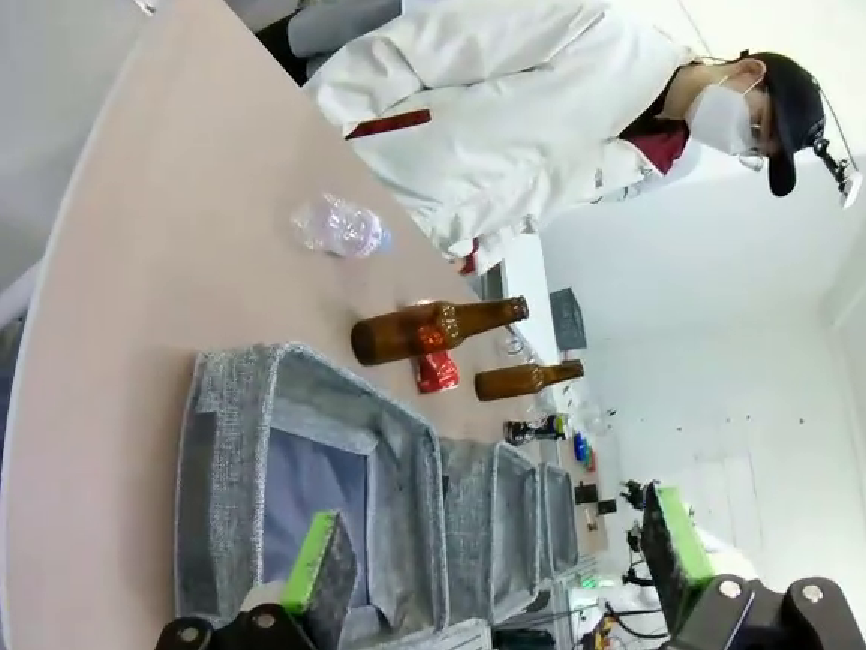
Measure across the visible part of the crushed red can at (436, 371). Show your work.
Real size ≈ 5.8 cm
Endpoints: (415, 377), (457, 367)
Size in the image = √((457 − 415)² + (377 − 367)²) = 43 px
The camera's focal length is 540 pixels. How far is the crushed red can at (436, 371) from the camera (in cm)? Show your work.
Distance = focal length × real size / size in the image = 540 × 5.8 / 43 = 72.8 cm
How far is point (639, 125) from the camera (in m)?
0.874
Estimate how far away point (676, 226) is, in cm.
257.7
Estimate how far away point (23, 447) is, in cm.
21.4
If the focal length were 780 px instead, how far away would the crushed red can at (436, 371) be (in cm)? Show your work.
Distance = focal length × real size / size in the image = 780 × 5.8 / 43 = 105.2 cm
